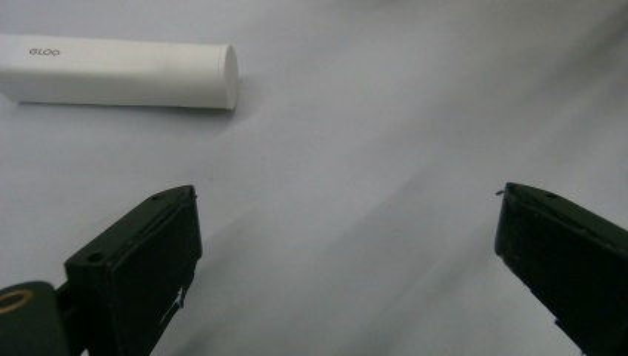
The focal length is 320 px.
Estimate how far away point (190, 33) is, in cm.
15.6
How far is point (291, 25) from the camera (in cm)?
16.3
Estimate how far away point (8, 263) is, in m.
0.11
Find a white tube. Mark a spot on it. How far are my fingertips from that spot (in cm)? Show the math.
Where the fingertips would meet: pixel (341, 199), depth ≈ 11.4 cm
White tube: pixel (58, 70), depth ≈ 11.7 cm
Ahead = object depth - fingertip depth = 11.7 - 11.4 = 0.3 cm
Right of the fingertips ≈ -10.3 cm
Down from the fingertips ≈ -4.7 cm
Distance = sqrt(ahead^2 + right^2 + down^2) = sqrt(0.3^2 + (-10.3)^2 + (-4.7)^2) = 11.3 cm
